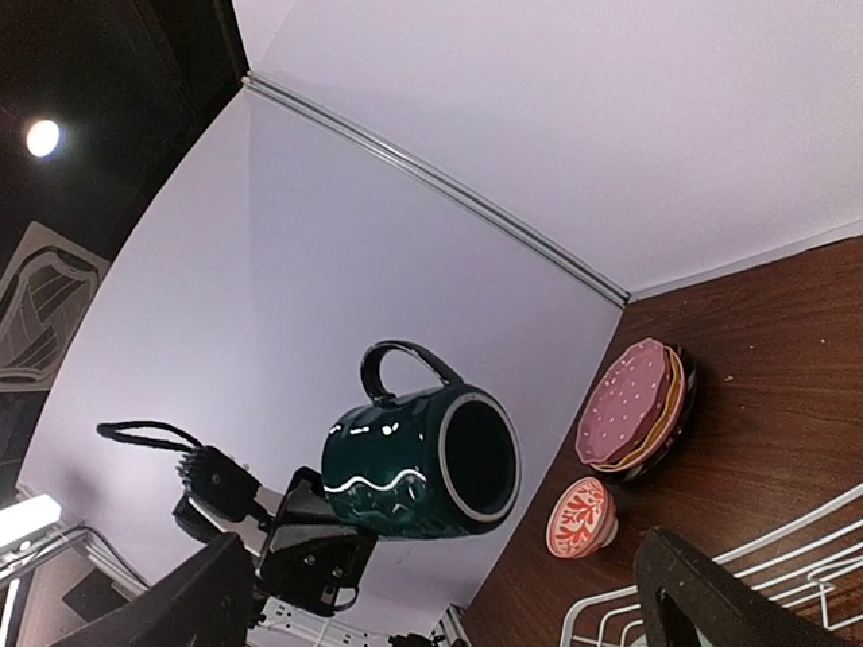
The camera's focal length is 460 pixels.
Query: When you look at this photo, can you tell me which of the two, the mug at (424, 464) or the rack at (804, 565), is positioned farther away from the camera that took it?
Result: the rack
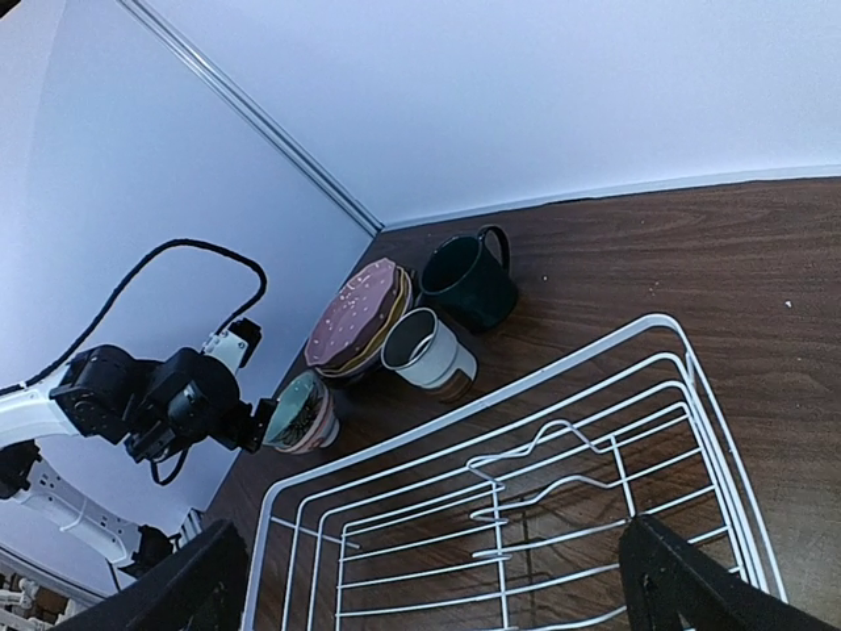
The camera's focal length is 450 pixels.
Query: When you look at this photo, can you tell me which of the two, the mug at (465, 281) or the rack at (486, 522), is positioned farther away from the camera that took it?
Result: the mug
